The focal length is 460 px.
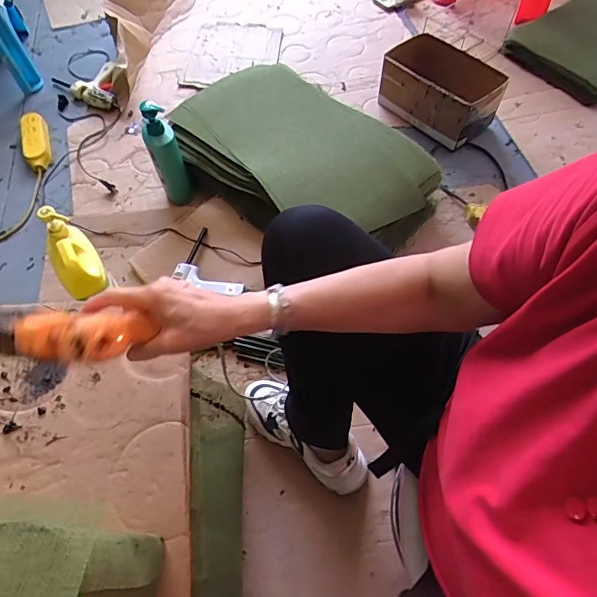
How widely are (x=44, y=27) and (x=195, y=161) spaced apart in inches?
34.70

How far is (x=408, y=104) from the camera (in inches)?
47.78

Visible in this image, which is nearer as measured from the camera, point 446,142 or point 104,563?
point 104,563

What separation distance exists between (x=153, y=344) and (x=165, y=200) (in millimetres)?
771

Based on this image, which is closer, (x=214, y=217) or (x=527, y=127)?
(x=214, y=217)

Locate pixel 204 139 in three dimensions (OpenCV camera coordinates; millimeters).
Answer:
(-213, -361, 1039)

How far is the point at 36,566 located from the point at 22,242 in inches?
39.29

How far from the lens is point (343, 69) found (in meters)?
1.379

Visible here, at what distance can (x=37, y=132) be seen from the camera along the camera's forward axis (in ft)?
3.921

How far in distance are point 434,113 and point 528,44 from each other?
1.534ft

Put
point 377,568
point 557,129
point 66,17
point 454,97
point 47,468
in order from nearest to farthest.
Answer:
point 47,468 → point 377,568 → point 454,97 → point 557,129 → point 66,17

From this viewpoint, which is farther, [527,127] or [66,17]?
[66,17]

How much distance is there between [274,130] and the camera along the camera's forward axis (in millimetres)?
1049

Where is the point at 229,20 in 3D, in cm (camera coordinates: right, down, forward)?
(-21.9, -88.6, 145.7)

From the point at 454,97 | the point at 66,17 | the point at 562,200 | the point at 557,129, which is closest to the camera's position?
the point at 562,200

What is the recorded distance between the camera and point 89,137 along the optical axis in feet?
4.027

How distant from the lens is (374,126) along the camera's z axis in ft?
3.406

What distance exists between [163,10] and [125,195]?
0.727 meters

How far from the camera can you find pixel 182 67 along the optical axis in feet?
4.441

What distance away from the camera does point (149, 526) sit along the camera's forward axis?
48.2cm

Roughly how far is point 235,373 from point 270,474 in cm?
20.2

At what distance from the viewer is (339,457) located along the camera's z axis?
2.417 ft

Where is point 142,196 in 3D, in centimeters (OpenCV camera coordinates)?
(-38.4, -25.2, 113.4)
